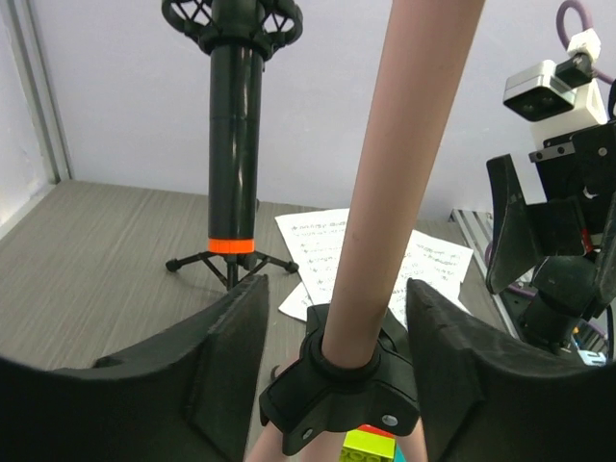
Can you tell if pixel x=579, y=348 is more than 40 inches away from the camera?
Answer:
Nope
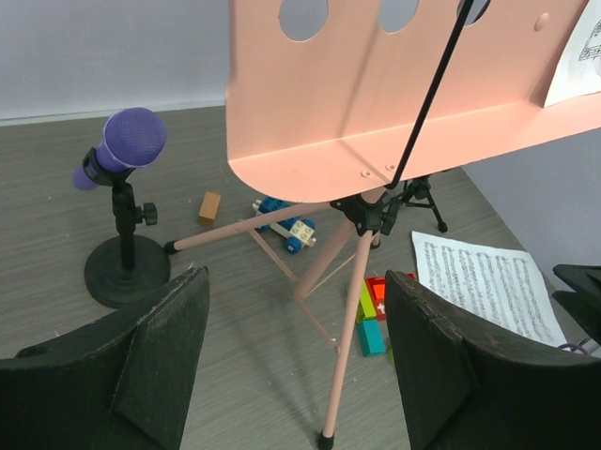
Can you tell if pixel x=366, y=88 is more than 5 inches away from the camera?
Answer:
Yep
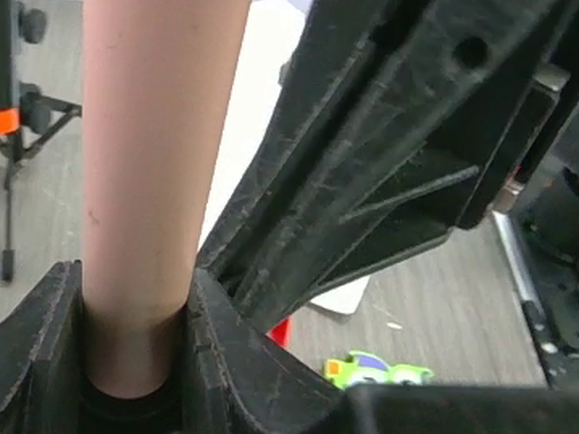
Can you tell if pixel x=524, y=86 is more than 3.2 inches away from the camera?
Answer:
Yep
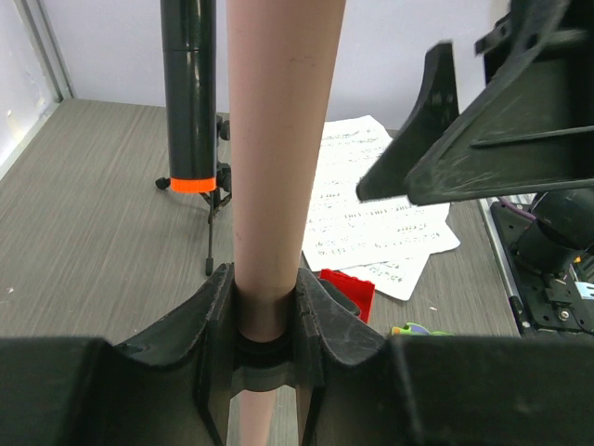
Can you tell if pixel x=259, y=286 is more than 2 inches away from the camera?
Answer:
Yep
